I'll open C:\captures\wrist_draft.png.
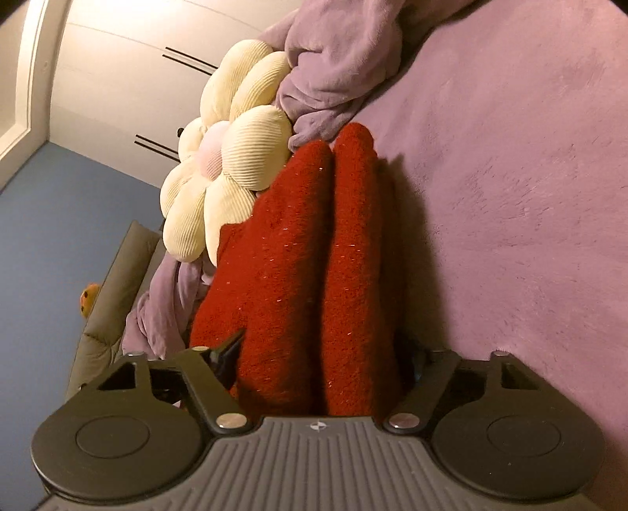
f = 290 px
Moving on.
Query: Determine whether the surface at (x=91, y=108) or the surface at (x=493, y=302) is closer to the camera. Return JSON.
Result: {"answer": "surface at (x=493, y=302)"}
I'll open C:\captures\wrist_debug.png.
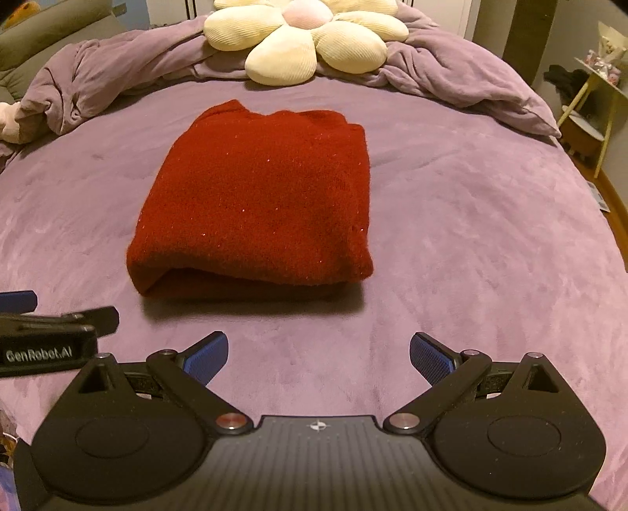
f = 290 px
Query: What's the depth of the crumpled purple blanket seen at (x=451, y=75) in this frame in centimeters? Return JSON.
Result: {"answer_cm": 48.1}
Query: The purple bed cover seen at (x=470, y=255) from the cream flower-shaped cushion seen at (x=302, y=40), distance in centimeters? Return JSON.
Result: {"answer_cm": 60.8}
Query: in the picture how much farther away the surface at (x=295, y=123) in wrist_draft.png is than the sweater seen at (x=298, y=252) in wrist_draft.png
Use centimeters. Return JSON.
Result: {"answer_cm": 28.0}
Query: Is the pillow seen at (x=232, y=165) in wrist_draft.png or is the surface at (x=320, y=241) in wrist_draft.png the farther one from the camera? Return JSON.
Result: {"answer": "pillow seen at (x=232, y=165) in wrist_draft.png"}
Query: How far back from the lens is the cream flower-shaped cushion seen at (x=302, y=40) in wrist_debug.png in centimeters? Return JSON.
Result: {"answer_cm": 54.0}
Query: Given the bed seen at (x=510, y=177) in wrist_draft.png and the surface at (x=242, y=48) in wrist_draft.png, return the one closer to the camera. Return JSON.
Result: {"answer": "bed seen at (x=510, y=177) in wrist_draft.png"}
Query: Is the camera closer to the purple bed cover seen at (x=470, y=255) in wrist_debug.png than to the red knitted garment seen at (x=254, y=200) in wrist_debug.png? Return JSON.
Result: {"answer": false}
